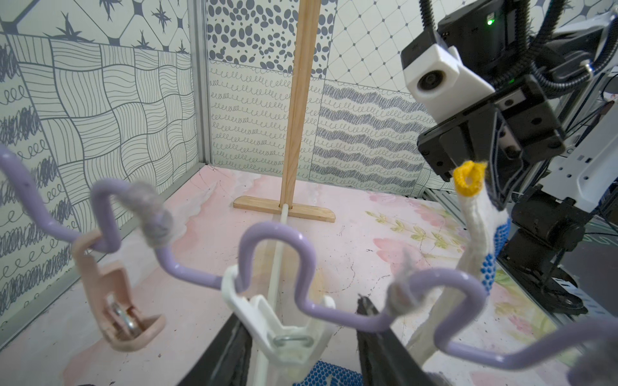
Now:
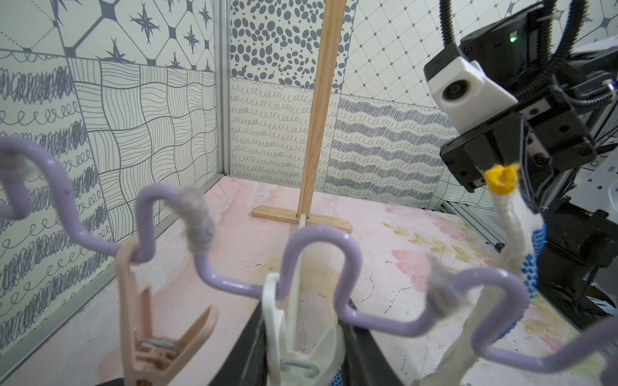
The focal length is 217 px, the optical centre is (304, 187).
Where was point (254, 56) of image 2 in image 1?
[233, 37]
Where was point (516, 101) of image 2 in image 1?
[492, 91]
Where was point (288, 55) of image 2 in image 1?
[269, 37]
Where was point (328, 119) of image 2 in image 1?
[311, 106]
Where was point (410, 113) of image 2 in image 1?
[394, 100]
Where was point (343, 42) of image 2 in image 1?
[327, 24]
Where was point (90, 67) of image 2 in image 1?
[37, 45]
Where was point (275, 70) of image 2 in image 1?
[256, 52]
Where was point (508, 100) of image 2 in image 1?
[485, 90]
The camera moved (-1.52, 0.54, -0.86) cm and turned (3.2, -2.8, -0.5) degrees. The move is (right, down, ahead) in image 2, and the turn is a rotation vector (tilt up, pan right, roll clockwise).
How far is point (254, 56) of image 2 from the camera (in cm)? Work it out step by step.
In image 1: (233, 37)
Lens distortion: small, but non-square pixels can throw off triangulation
Depth ≈ 59.3 cm
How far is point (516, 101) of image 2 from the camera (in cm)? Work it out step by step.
In image 1: (492, 91)
Lens distortion: small
Without the rotation = (492, 91) rotated by (-3.2, 2.8, 0.5) degrees = (507, 103)
Disparity in x = 507 − 516 = -9 px, too small to triangulate
Depth ≈ 20.8 cm
